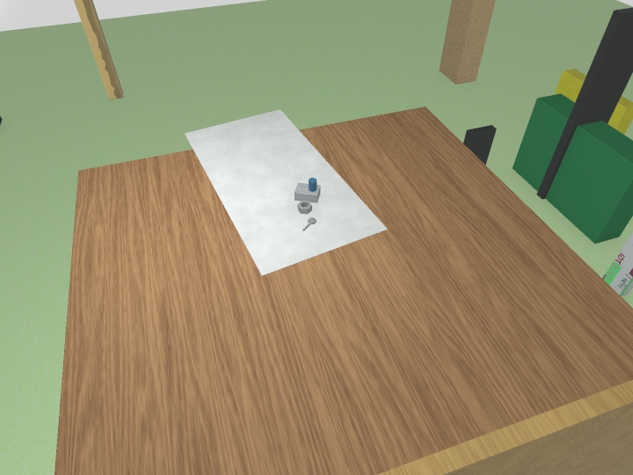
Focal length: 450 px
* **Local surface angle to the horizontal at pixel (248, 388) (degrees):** 0
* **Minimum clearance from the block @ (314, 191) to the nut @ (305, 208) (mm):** 16
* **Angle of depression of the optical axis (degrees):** 44
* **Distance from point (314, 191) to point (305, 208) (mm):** 62
